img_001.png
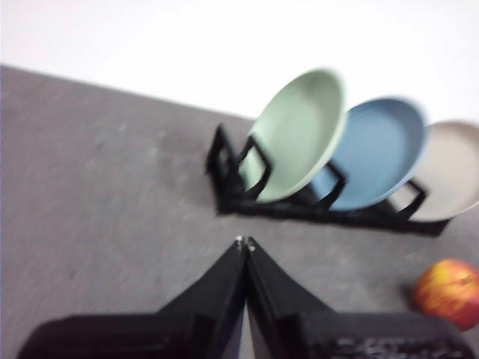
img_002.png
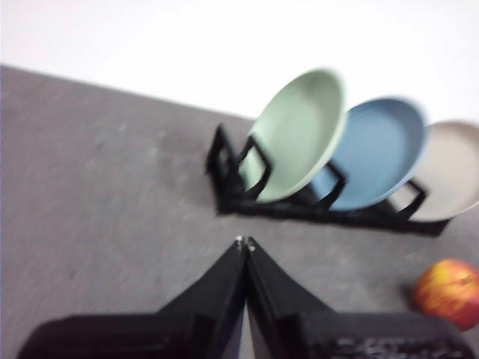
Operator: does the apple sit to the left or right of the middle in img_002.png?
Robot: right
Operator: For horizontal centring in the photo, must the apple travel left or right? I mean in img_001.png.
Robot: left
